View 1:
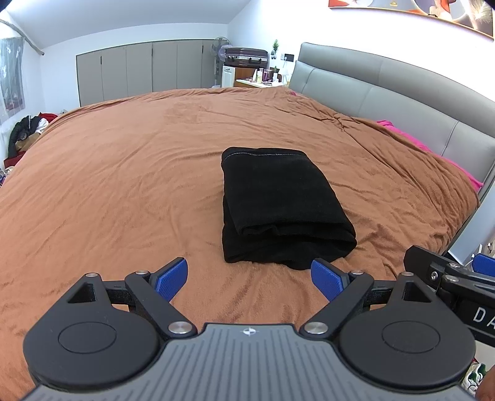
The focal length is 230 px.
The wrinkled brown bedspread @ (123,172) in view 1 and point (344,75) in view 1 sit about 1.574m from each other.
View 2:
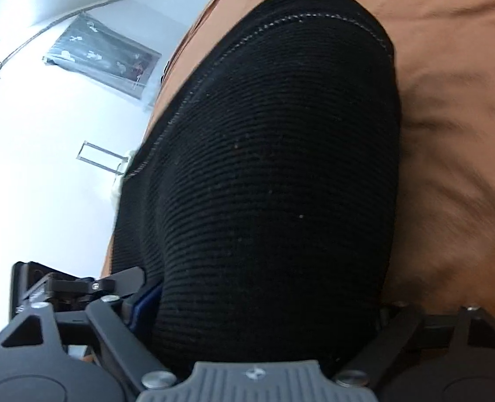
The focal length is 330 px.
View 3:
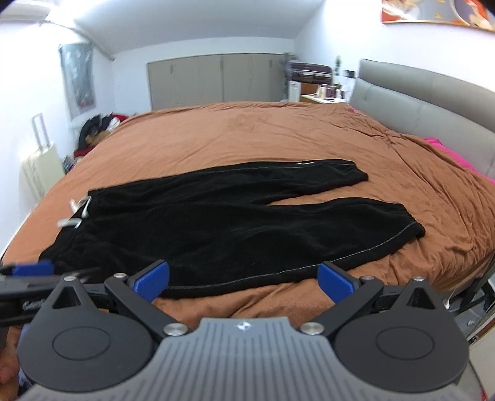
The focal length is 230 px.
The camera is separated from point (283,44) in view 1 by 2.069m.
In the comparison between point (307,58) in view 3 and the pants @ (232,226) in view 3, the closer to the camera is the pants @ (232,226) in view 3.
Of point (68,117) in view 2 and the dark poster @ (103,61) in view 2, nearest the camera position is point (68,117) in view 2.
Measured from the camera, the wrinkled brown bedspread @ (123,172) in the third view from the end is 0.573m away.
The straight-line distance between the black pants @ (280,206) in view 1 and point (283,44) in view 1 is 2.449m.
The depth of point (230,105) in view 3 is 1.538m.
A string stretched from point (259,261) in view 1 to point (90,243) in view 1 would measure 0.326m.
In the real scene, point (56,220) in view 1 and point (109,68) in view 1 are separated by 3.425m, point to point.
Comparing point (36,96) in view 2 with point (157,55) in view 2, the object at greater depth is point (157,55) in view 2.
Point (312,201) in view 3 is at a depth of 0.559m.
